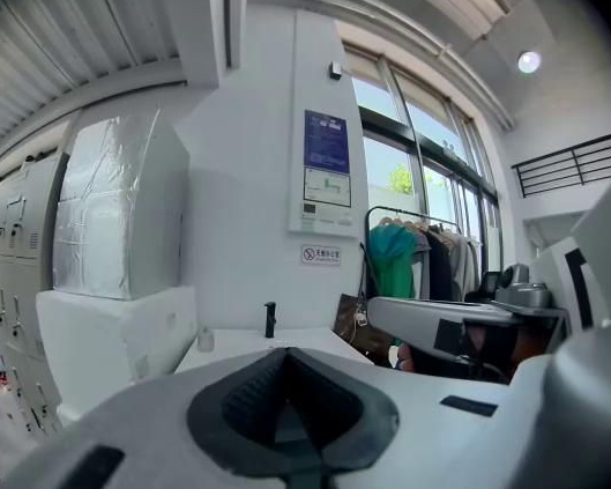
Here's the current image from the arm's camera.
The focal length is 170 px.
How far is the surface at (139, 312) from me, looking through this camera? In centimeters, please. 32.5
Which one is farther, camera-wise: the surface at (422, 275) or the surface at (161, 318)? surface at (422, 275)
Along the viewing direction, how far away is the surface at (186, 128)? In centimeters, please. 83.5
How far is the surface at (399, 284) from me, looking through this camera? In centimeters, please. 95.8
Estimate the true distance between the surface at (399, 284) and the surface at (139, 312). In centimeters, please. 118.2
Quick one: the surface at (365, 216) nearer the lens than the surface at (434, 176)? yes
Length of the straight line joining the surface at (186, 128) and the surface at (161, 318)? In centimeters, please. 107.5
